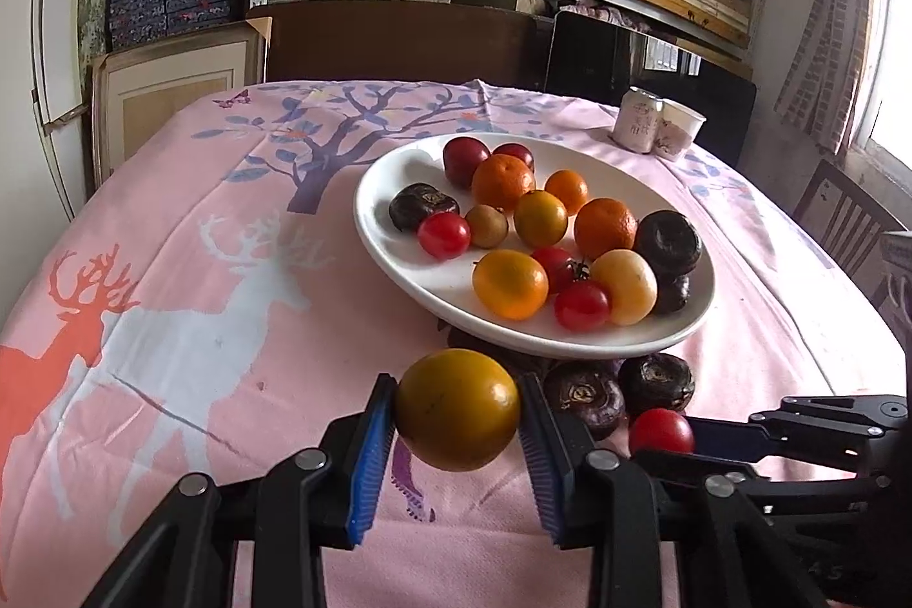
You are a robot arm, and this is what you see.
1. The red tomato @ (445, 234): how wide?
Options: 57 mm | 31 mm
31 mm
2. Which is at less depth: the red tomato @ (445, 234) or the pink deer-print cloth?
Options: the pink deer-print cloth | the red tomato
the pink deer-print cloth
